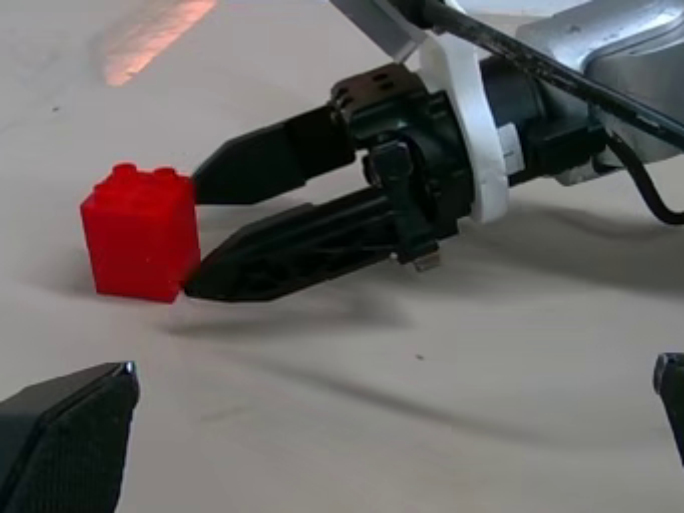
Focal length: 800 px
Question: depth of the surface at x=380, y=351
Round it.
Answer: 27 cm

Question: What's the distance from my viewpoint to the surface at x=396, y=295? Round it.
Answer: 30 cm

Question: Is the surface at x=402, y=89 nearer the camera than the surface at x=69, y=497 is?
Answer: no

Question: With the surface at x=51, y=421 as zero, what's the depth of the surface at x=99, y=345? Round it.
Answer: 19 cm

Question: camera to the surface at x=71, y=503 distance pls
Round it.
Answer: 8 cm

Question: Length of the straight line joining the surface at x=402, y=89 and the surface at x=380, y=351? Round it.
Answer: 9 cm

